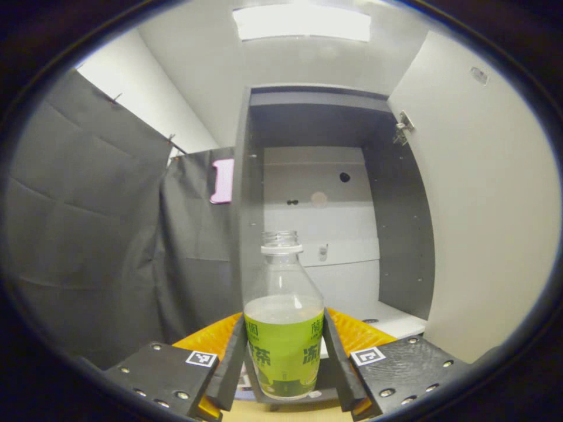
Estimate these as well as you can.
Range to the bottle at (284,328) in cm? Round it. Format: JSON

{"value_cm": 10}

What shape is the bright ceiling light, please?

Roughly rectangular

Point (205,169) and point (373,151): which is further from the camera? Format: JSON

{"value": "point (205,169)"}

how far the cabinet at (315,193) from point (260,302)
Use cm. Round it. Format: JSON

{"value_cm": 55}

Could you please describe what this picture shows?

A wide-angle view shows a gripper with a clear, green-labelled bottle between its fingers in front of an open grey cabinet with a white door, with dark curtains hanging to the left.

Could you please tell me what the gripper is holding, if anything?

It is holding a clear plastic bottle with a green label.

